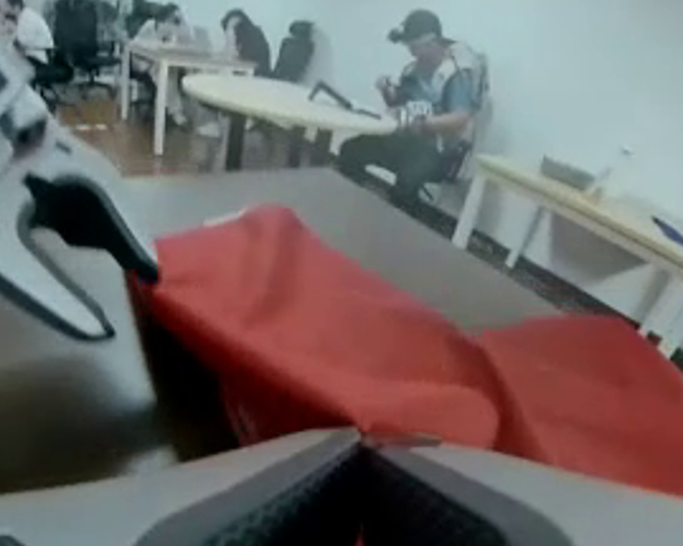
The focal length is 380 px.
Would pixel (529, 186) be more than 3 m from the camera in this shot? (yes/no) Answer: No.
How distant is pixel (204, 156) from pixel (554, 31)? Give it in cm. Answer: Approx. 267.7 cm.
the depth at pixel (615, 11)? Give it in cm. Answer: Approx. 154.7 cm.
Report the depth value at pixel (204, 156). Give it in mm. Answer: Approx. 2931 mm.
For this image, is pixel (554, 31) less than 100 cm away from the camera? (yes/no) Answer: No.
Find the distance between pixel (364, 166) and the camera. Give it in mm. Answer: Approx. 2033 mm.
